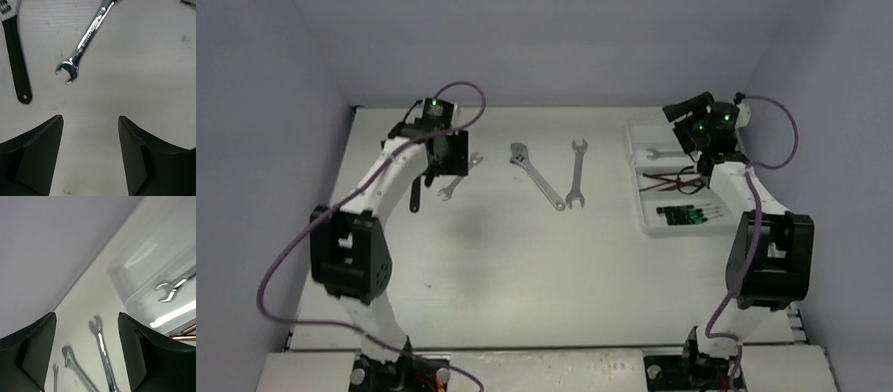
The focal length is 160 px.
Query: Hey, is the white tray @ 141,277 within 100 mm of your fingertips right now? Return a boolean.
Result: false
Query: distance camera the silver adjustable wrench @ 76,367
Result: Its depth is about 481 mm.
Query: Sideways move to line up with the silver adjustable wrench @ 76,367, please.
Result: Probably 31 mm to the left.
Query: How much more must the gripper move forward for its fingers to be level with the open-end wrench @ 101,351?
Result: About 74 mm along the axis.
